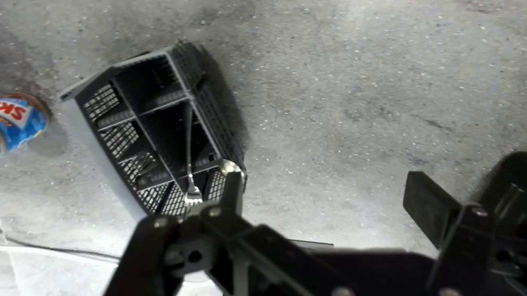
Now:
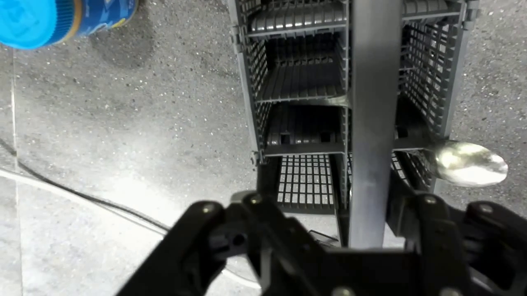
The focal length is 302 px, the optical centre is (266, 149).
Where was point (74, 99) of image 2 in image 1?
[29, 184]
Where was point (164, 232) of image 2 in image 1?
[119, 260]
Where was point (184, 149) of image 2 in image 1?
[114, 198]
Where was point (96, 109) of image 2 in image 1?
[46, 187]
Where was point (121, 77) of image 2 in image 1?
[55, 162]
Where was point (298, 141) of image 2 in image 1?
[153, 179]
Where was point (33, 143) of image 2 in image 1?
[12, 221]
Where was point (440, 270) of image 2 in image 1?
on the gripper
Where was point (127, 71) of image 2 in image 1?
[57, 157]
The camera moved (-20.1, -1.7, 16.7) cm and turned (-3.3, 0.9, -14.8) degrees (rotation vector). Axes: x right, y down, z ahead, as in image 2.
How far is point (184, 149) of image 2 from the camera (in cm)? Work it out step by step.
In image 1: (114, 198)
Lens distortion: small
Without the rotation = (114, 198) rotated by (3.3, -0.9, 14.8) degrees = (103, 140)
Disparity in x = 103 - 184 = -81 px
Pixels from centre = 103 - 266 = -163 px
Depth = (focal length * move right - pixels from centre * move ahead) / disparity = (302 * (-20.1) - (-163) * 16.7) / (-81) = (-6070.2 - (-2722.1)) / (-81) = -3348.1 / (-81) = 41.3 cm
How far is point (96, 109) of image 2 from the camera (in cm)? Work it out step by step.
In image 1: (46, 187)
Lens distortion: small
Without the rotation = (46, 187) rotated by (3.3, -0.9, 14.8) degrees = (39, 111)
Disparity in x = 39 - 96 = -57 px
Pixels from centre = 39 - 266 = -227 px
Depth = (focal length * move right - pixels from centre * move ahead) / disparity = (302 * (-20.1) - (-227) * 16.7) / (-57) = (-6070.2 - (-3790.9)) / (-57) = -2279.3 / (-57) = 40.0 cm
